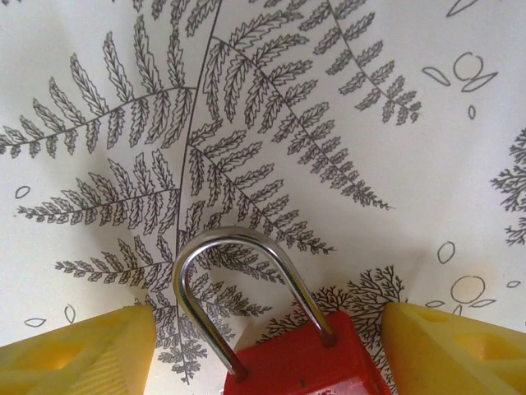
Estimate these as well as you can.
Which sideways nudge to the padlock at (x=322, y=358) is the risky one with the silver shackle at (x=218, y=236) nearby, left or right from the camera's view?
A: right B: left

B

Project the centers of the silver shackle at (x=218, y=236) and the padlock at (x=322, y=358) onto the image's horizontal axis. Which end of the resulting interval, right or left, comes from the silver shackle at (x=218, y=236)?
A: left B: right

A

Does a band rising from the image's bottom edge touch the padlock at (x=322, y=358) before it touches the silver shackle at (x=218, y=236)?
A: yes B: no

A

